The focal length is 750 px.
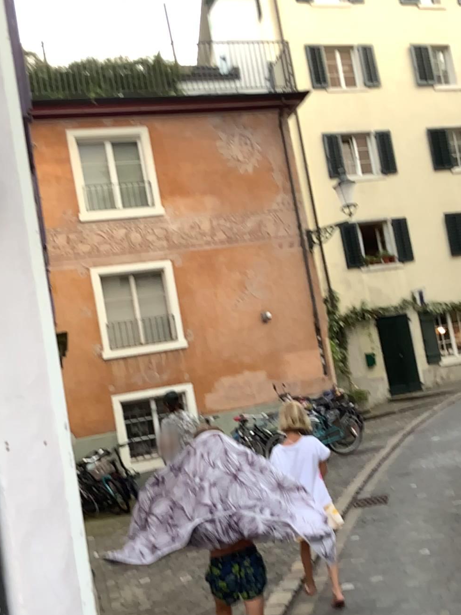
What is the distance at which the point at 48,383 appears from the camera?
238 cm

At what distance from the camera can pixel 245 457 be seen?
3383mm

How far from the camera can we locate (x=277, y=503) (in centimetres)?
319

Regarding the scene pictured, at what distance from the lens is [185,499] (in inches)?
126

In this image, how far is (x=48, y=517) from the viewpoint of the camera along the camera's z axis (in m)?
2.29

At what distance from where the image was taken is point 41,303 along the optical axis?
2.42 m

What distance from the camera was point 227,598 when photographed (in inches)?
127

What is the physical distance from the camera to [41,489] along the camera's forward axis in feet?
7.56

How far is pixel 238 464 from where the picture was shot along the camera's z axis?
332 centimetres
